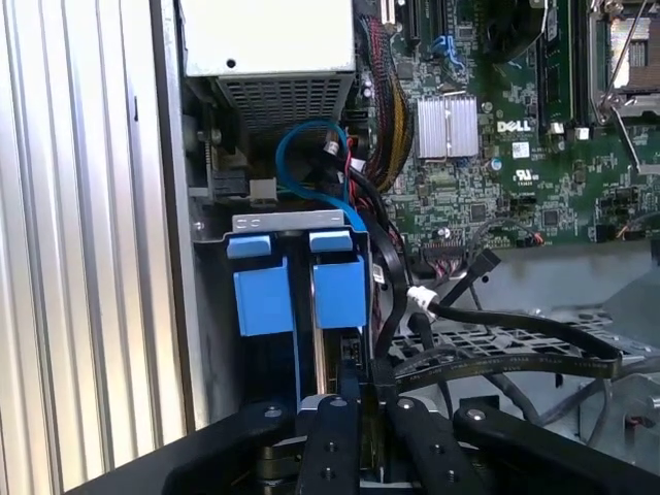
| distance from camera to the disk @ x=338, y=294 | 164 mm |
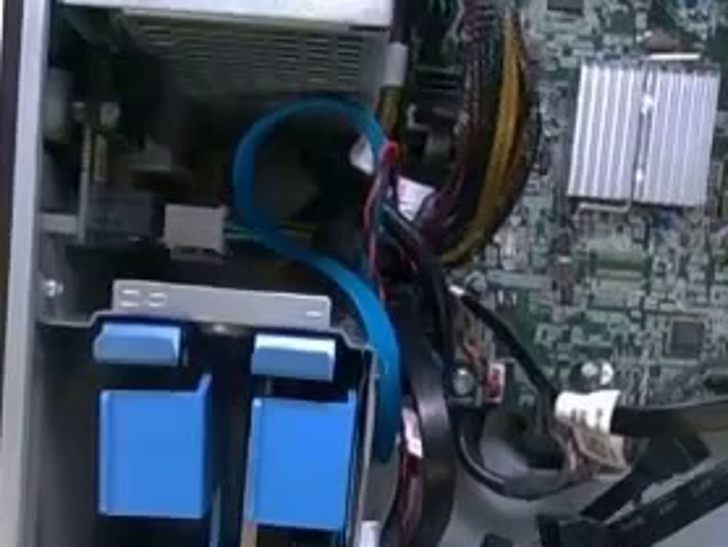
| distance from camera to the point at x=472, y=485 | 351 mm |
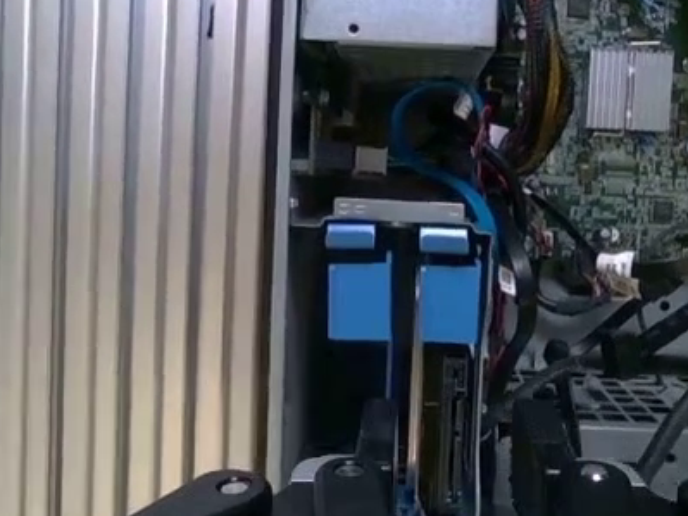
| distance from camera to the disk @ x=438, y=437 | 241 mm |
